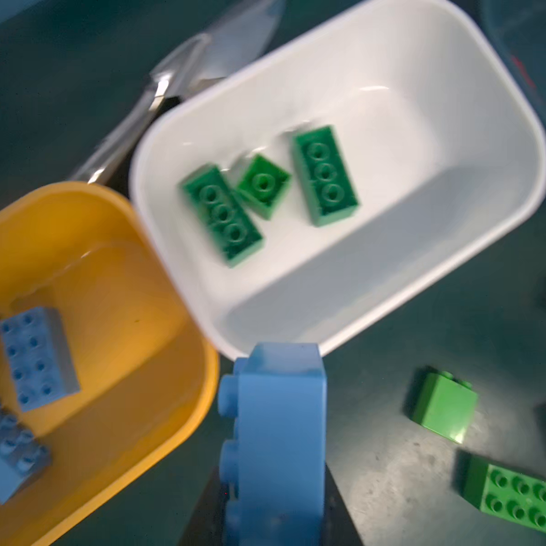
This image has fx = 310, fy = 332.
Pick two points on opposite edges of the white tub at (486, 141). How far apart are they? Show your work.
Physical span ≈ 24.0 cm
Edge pixels: (171, 279), (510, 74)
Apparent span = √((510 − 171)² + (279 − 74)²) = 396 px
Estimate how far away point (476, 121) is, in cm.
21.1
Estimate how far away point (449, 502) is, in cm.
23.6
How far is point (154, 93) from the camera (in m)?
0.235
